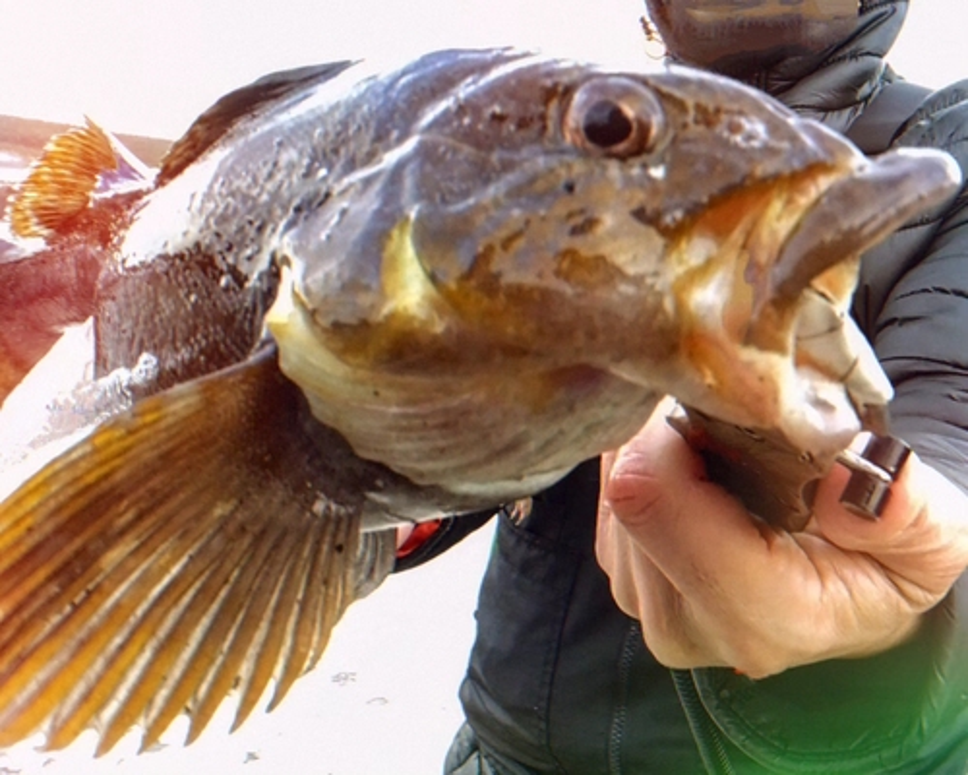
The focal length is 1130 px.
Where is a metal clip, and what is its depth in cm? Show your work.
Pixel: (872, 475)
Endpoints: (854, 512), (891, 436)
Span in pixels = sqrt((891 - 854)^2 + (512 - 436)^2) = 85 px
Physical span: about 2.6 cm
Depth = focal length * physical span / span in pixels = 1130 * 2.6 / 85 = 34.6 cm
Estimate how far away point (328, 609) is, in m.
0.373
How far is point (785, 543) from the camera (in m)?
0.382
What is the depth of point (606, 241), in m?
0.291
